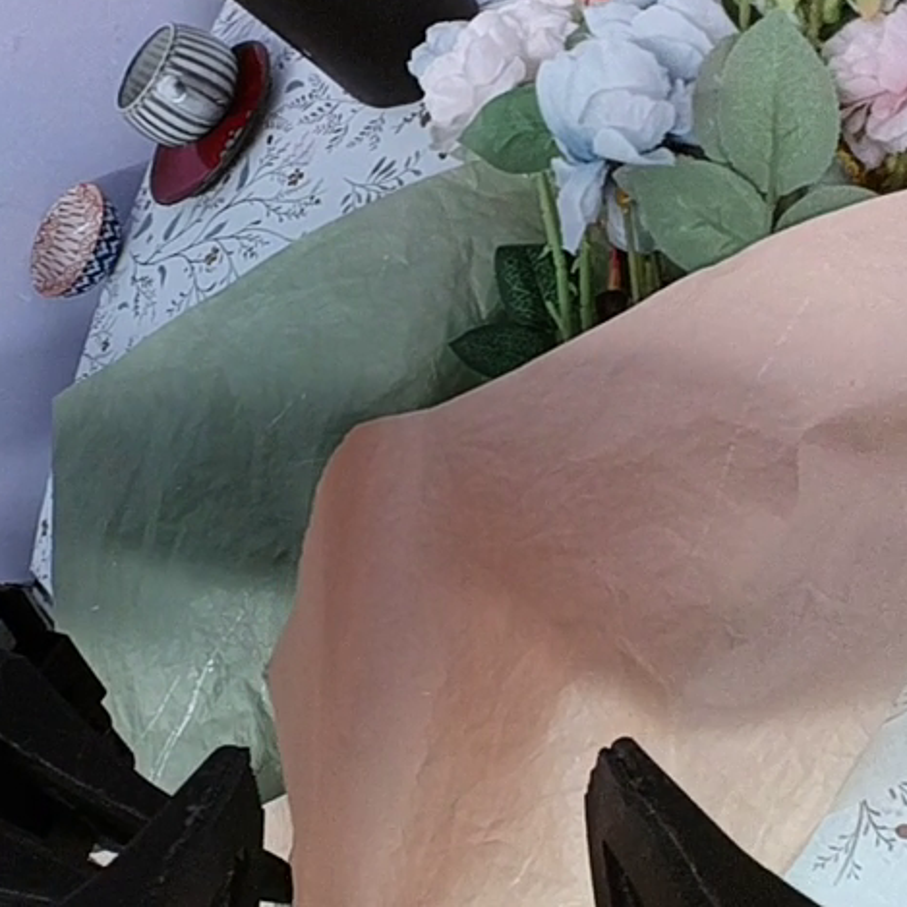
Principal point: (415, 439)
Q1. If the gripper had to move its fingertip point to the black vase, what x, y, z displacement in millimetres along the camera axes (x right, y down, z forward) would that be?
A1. (-31, -265, 201)

